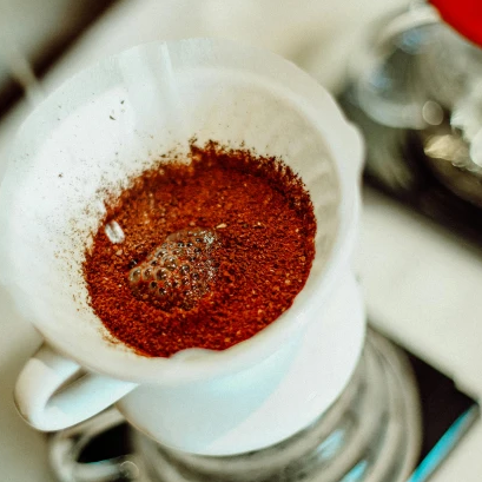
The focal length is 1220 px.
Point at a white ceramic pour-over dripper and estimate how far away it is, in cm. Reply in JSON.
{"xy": [74, 210], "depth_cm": 39.1}
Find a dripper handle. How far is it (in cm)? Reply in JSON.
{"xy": [63, 391], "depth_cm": 37.9}
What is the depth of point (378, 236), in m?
0.514
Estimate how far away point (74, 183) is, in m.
0.392
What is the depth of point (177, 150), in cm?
40.5
